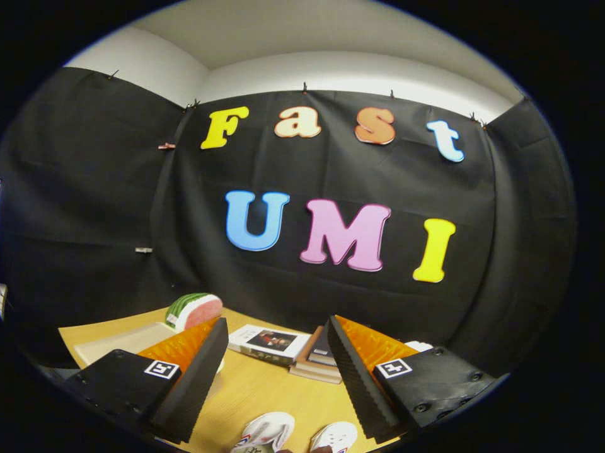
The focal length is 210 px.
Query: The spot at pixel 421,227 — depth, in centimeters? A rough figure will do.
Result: 79
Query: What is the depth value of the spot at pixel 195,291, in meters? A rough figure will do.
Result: 0.98
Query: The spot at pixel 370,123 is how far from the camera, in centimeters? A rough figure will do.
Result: 85
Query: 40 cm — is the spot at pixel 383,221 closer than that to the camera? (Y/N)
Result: N
